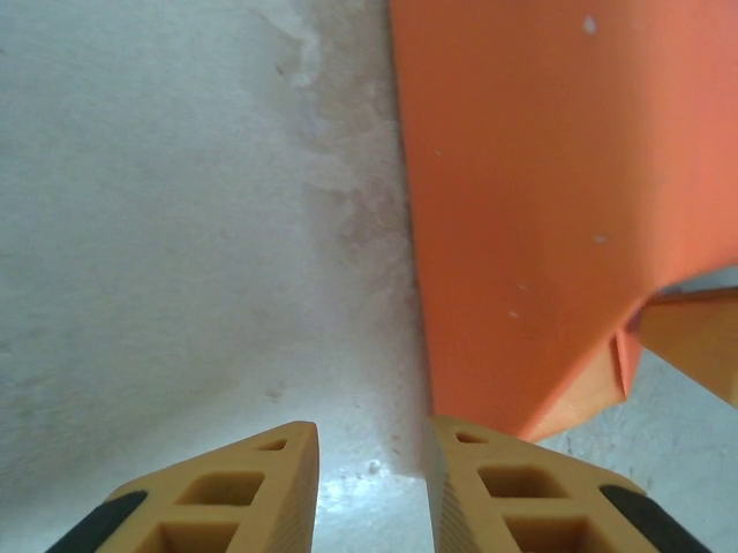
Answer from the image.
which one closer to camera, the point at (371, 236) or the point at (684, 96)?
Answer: the point at (684, 96)
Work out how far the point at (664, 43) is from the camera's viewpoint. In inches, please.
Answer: 3 in
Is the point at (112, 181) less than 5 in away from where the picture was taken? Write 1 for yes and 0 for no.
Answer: 1
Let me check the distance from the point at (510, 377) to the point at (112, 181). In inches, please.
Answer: 4 in
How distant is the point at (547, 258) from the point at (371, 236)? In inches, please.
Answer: 2 in
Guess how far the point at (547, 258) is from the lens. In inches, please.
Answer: 3 in
